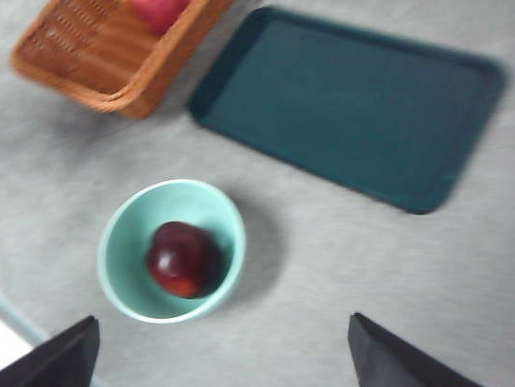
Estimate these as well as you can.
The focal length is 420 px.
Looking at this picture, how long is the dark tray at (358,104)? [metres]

0.272 metres.

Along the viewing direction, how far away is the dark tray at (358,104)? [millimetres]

397 millimetres.

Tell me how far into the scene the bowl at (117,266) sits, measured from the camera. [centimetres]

35.3 centimetres.

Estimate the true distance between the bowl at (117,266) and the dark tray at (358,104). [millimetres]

262 millimetres.

